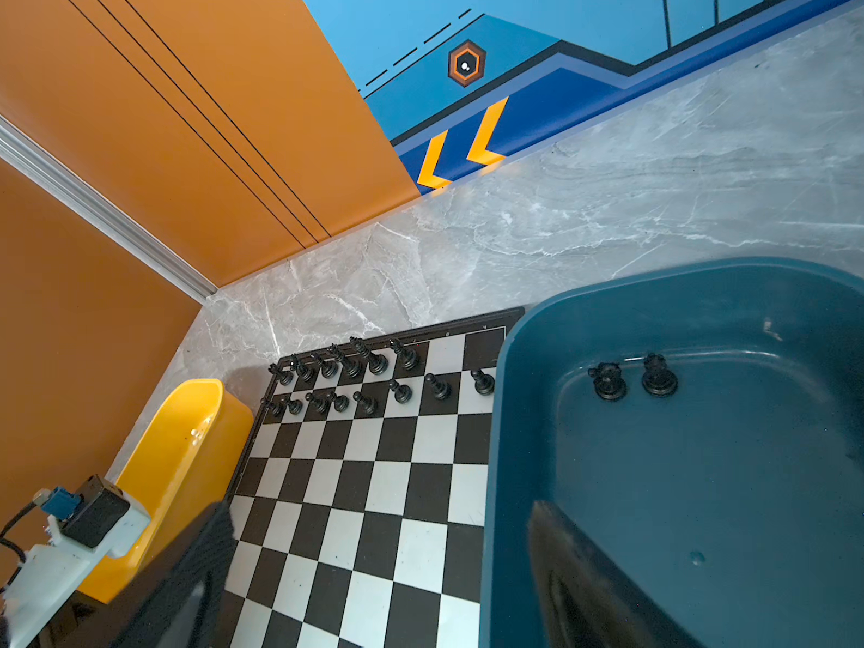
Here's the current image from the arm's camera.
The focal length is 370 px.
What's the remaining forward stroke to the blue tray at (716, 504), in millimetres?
~62 mm
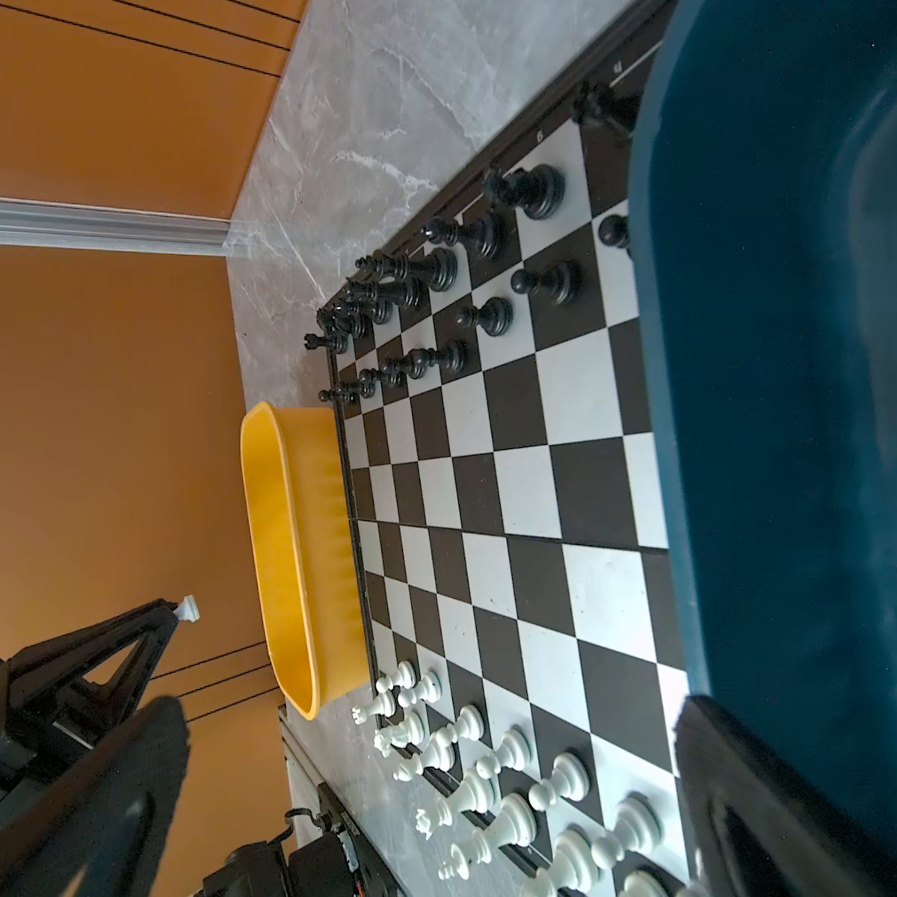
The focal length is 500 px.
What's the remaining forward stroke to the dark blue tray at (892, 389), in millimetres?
~51 mm
